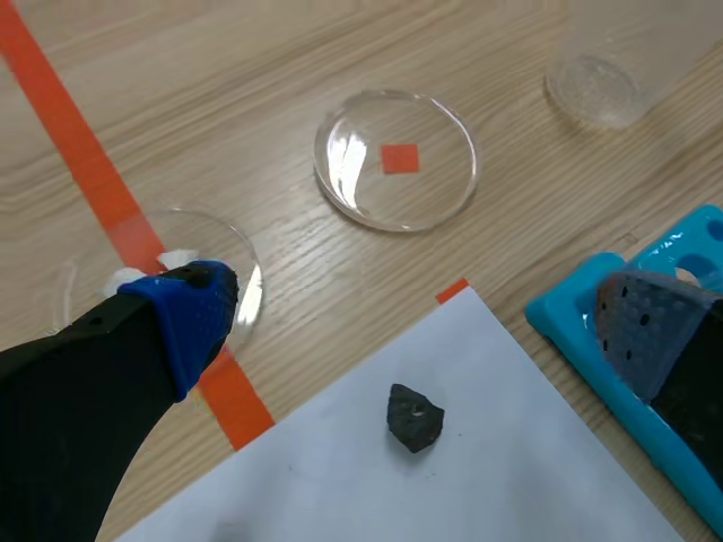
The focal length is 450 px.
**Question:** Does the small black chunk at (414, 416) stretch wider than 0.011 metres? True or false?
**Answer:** true

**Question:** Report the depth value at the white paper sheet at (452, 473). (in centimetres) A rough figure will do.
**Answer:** That's 19 centimetres.

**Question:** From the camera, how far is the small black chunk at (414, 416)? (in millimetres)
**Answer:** 183 millimetres, roughly.

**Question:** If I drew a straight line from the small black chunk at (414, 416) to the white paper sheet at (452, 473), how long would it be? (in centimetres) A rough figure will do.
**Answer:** Best guess: 3 centimetres.

